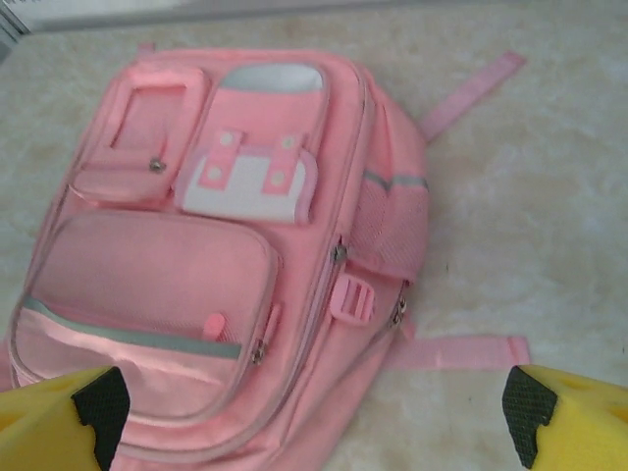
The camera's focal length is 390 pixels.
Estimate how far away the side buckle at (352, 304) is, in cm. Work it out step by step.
Physical size ≈ 3.2 cm
Endpoints: (347, 321), (361, 280)
Size in pixels = √((361 − 347)² + (321 − 280)²) = 43 px
Distance from the camera = focal length × physical size ÷ size in pixels = 390 × 3.2 ÷ 43 = 29.0 cm
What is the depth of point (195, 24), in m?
0.62
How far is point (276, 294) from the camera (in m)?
0.28
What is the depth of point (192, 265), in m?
0.30
